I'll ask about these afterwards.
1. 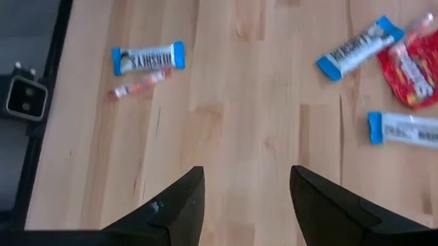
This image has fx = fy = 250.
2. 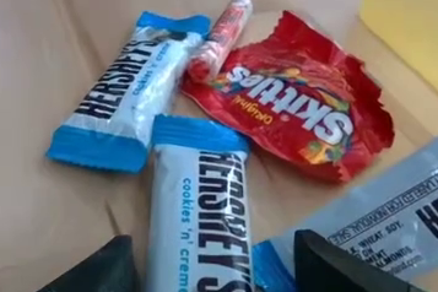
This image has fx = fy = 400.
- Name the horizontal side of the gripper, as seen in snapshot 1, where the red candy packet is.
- right
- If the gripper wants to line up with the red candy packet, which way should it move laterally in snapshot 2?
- right
